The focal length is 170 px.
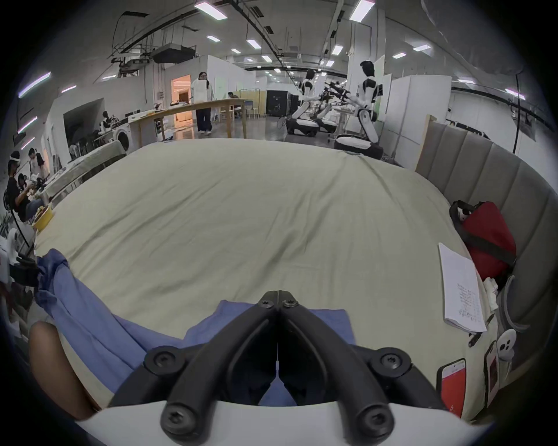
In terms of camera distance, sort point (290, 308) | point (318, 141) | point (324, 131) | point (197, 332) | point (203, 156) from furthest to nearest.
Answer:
1. point (324, 131)
2. point (318, 141)
3. point (203, 156)
4. point (197, 332)
5. point (290, 308)

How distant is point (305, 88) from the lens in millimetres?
2593

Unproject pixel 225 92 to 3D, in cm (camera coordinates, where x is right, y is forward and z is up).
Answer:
(-234.8, 552.2, 575.9)

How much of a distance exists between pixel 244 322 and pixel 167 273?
0.697ft

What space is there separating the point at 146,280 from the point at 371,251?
1.264ft

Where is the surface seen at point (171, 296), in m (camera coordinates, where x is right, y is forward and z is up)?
(-0.148, 0.183, -0.102)

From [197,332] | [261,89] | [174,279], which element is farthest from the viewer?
[261,89]

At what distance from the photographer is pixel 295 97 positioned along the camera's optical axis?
251.84 inches

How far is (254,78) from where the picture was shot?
17.816 feet

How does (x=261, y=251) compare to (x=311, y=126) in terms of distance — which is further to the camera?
(x=311, y=126)

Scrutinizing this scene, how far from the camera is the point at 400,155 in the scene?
2.284 m

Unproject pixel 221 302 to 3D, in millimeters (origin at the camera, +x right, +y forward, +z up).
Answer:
(-72, 182, -99)

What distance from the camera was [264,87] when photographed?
576.8cm

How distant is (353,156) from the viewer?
772 millimetres

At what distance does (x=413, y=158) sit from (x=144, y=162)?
323.5 cm

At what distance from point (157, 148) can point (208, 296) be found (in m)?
1.153

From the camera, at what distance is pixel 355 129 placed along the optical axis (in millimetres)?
4278

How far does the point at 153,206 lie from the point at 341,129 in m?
4.602

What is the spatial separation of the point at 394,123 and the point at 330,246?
361.2 centimetres

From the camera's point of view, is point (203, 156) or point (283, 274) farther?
point (203, 156)

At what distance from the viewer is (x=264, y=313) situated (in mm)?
76

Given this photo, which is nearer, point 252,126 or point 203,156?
point 203,156

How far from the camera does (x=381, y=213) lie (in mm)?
369
